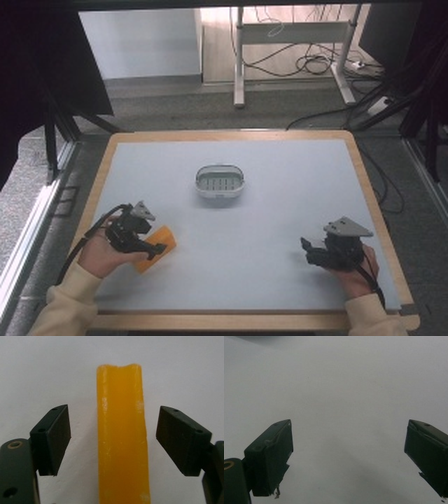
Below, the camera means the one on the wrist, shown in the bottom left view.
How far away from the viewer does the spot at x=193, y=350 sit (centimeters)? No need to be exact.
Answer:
18 cm.
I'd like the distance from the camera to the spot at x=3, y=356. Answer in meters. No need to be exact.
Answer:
0.17 m.
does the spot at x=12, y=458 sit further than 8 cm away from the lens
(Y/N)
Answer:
N.
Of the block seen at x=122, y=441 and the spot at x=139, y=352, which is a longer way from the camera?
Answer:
The spot at x=139, y=352.
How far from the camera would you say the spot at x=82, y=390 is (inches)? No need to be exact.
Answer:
6 in.
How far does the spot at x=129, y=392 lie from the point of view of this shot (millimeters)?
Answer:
97 mm.
